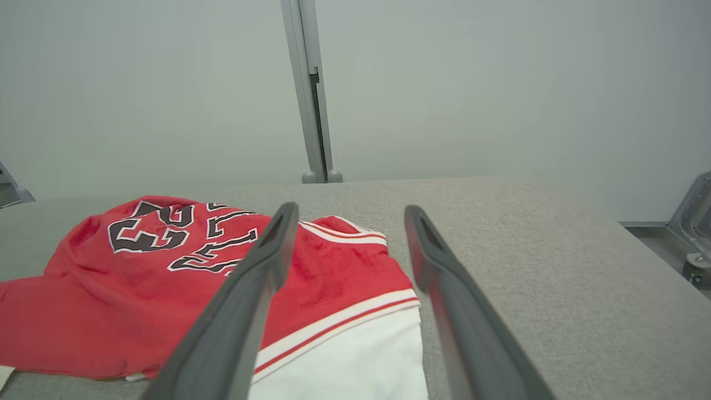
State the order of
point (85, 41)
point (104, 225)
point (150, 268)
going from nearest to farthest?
point (150, 268) → point (104, 225) → point (85, 41)

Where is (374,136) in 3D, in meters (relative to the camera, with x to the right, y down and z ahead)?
(0.048, -0.149, 0.666)

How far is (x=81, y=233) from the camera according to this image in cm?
27.9

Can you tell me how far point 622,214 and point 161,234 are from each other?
1.056 m

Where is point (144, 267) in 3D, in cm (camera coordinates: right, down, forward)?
(-17.8, 6.0, 22.5)

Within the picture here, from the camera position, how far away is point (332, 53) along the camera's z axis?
1.889 ft

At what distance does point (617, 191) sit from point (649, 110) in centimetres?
21.9

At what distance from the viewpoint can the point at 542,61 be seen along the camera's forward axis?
554 mm

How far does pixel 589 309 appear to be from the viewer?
21.6cm

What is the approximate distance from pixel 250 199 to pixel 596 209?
18.58 inches

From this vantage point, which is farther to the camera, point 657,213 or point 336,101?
point 657,213

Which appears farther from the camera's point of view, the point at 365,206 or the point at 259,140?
the point at 259,140

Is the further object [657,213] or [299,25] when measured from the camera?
[657,213]

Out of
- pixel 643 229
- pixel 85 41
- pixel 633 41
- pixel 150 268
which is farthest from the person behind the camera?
pixel 643 229

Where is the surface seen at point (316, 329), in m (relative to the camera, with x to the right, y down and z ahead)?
(-0.029, 0.102, 0.209)

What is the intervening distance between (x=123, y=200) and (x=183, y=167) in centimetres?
31.1

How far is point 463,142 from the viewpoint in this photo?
65.9cm

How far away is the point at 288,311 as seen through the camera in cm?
21.6

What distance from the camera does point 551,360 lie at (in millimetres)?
185

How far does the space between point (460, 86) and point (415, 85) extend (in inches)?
3.92

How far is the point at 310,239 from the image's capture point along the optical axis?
0.259 meters

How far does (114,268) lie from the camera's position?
24.7 centimetres

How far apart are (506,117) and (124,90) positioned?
2.993 ft
